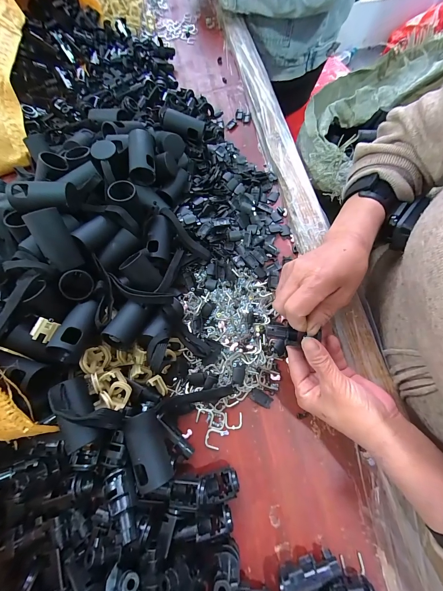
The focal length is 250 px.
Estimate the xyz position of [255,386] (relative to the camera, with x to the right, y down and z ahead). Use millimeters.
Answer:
(38, 103, 283)

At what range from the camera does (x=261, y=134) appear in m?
0.42

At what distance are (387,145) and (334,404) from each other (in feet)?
0.92

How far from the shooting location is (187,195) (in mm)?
361

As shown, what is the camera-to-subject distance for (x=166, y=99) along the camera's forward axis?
453 millimetres

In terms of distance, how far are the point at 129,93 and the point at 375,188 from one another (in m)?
0.44

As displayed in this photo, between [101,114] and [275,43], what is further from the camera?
[275,43]

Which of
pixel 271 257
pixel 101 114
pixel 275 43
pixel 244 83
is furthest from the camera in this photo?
pixel 275 43

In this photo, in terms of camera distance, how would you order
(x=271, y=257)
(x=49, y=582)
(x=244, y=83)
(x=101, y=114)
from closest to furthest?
(x=49, y=582) → (x=271, y=257) → (x=101, y=114) → (x=244, y=83)

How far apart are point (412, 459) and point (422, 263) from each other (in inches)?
6.08

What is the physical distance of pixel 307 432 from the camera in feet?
0.88

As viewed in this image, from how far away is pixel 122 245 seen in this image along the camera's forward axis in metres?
0.30

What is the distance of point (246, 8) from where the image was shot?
515mm

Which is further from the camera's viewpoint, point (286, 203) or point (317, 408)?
point (286, 203)

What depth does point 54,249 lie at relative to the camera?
0.833ft

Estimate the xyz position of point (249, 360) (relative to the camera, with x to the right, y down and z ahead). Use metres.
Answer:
(0.033, 0.076, 0.293)

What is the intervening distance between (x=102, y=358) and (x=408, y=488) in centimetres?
29.8

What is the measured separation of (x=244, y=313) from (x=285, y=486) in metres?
0.18

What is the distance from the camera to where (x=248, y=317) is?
1.000 ft

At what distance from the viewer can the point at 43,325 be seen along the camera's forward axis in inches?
9.65

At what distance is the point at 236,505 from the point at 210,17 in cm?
88.8

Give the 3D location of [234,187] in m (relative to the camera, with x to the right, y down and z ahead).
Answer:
(0.019, -0.156, 0.362)

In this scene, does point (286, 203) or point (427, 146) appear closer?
point (427, 146)
